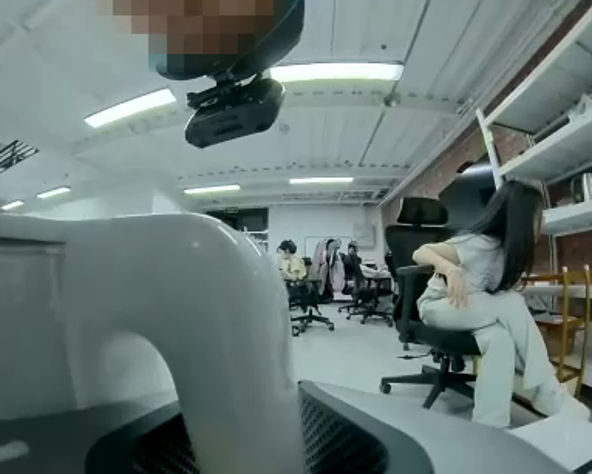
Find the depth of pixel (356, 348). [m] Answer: 1.99 metres, roughly.
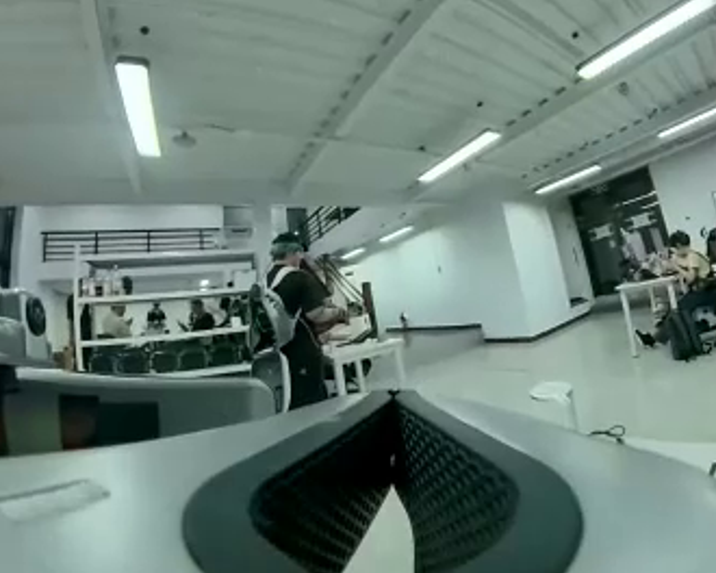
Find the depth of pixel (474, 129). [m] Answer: 3.31 metres, roughly.
